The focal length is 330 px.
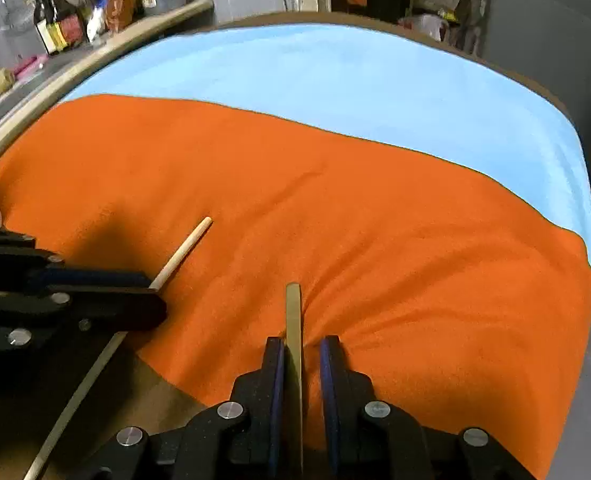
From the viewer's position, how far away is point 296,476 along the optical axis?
8.9 cm

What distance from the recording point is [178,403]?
0.103 meters

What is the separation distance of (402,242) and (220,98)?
0.535 feet

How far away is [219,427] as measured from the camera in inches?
2.61

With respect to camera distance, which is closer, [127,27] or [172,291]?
[172,291]

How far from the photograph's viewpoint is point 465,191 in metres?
0.150

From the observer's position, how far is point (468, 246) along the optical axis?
133 mm

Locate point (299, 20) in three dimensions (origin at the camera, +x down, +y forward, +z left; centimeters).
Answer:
(-23.5, 29.2, -0.4)

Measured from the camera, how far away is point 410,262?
0.132 meters

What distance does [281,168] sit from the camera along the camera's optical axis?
0.169m

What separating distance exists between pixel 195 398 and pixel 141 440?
0.155 feet

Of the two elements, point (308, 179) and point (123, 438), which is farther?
point (308, 179)

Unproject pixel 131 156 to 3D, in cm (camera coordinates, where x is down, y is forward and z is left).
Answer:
(-5.7, 19.2, 10.8)

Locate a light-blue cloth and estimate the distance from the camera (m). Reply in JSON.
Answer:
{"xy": [348, 76], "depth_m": 0.214}

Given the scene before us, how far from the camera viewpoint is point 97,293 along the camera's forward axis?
0.347 feet

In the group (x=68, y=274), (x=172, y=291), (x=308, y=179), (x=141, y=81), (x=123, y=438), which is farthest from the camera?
(x=141, y=81)

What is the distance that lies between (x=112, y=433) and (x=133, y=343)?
0.039 m

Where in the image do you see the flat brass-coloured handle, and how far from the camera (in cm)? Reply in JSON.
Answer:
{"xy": [293, 315], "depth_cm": 12.2}

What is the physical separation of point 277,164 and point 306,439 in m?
0.131
